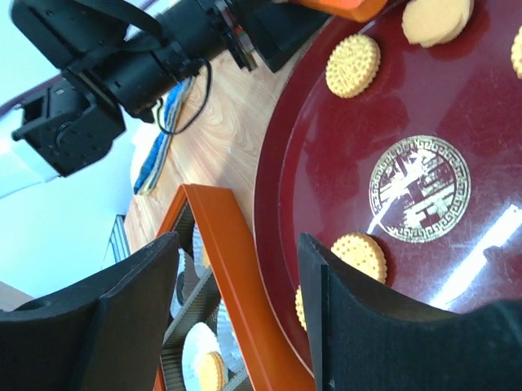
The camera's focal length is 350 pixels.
Q: To nudge the golden cookie near (354, 60) with the gripper, which way should the gripper head, right or left, from the camera's view?
A: Right
Q: Suppose the wrist-camera picture is spun 180 degrees. Of the tan cookie near (356, 248) or the golden cookie near (354, 60), which ends up closer to the image's top?
A: The tan cookie
Q: A graduated filter darkens the photo progressively toward its bottom edge. Which of the golden cookie near (354, 60) or the tan cookie near (356, 248) gets darkened more?
A: The tan cookie
